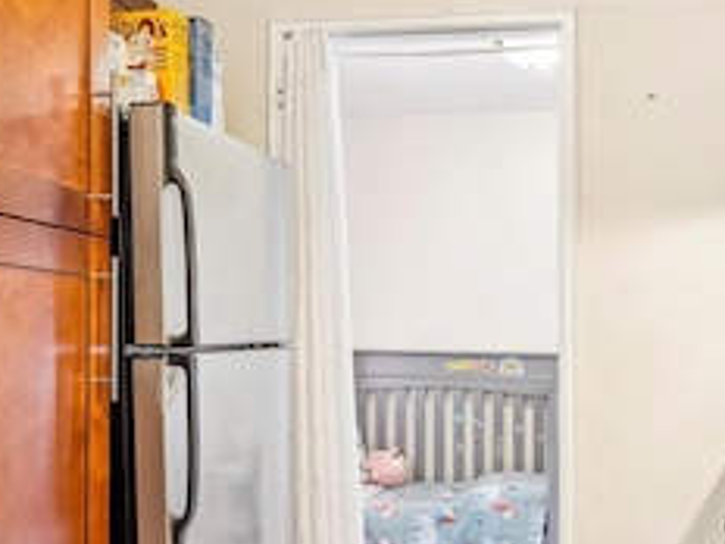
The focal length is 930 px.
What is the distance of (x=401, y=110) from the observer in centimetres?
507

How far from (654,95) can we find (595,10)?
0.92 ft

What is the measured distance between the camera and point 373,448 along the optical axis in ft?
15.9

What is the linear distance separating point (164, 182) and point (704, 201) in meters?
1.42

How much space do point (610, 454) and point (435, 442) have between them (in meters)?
2.44

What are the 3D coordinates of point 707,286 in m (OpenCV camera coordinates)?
(0.91, 0.04, 2.41)

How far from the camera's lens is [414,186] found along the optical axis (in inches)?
203

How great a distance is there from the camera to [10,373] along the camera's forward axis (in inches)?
59.2

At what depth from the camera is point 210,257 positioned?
1.97 m

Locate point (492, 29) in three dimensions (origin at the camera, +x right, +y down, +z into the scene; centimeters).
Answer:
(36, -66, 258)

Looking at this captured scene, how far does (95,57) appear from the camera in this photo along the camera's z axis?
182cm

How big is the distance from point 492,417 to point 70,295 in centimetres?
337

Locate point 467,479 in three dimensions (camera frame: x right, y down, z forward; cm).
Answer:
(55, 108, 471)

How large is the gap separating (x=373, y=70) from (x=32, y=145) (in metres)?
2.91

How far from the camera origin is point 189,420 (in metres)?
1.86

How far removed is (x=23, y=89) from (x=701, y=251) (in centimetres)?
170

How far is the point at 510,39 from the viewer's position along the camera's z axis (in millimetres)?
2636

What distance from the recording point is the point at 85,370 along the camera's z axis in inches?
68.7
